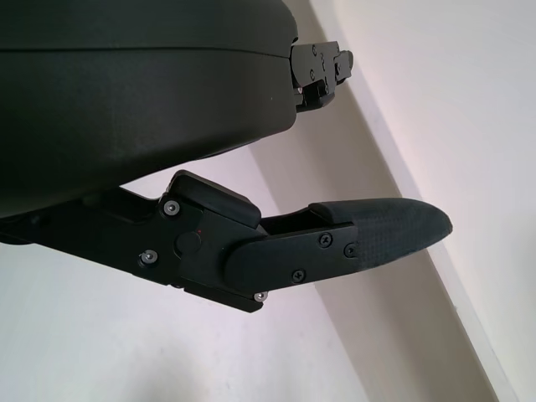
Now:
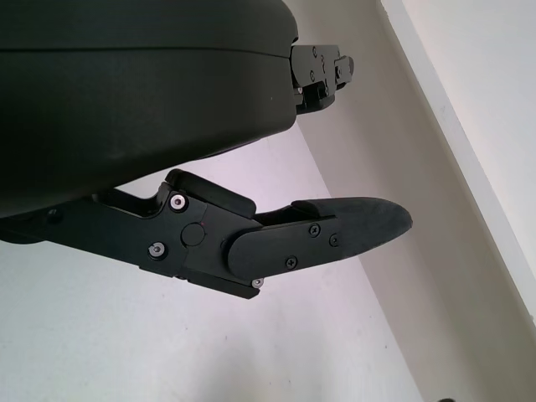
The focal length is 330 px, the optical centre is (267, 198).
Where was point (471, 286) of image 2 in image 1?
[404, 282]
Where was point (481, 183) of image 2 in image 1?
[408, 189]
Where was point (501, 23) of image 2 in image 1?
[422, 44]
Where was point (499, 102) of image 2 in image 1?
[423, 115]
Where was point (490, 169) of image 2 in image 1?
[417, 175]
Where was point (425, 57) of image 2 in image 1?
[358, 72]
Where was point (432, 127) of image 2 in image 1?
[366, 137]
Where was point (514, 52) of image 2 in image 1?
[434, 71]
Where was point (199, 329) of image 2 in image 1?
[135, 342]
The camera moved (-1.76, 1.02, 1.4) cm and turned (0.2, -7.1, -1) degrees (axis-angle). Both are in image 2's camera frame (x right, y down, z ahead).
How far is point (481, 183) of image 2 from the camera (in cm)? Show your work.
Same point in image 1: (408, 189)
Lens distortion: small
Without the rotation = (408, 189) rotated by (-0.2, 7.1, 1) degrees = (459, 193)
Parallax in x = 459 − 481 = -22 px
Pixels from centre = 459 − 267 = 192 px
Depth = (focal length × move right − pixels from centre × move ahead) ÷ parallax = (330 × (-1.76) − 192 × 1.4) ÷ (-22) = (-580.8 − 268.8) ÷ (-22) = -849.6 ÷ (-22) = 38.6 cm
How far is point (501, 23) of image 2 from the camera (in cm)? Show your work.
Same point in image 1: (422, 44)
Lens distortion: small
Without the rotation = (422, 44) rotated by (-0.2, 7.1, 1) degrees = (478, 38)
Parallax in x = 478 − 501 = -23 px
Pixels from centre = 478 − 267 = 211 px
Depth = (focal length × move right − pixels from centre × move ahead) ÷ parallax = (330 × (-1.76) − 211 × 1.4) ÷ (-23) = (-580.8 − 295.4) ÷ (-23) = -876.2 ÷ (-23) = 38.1 cm
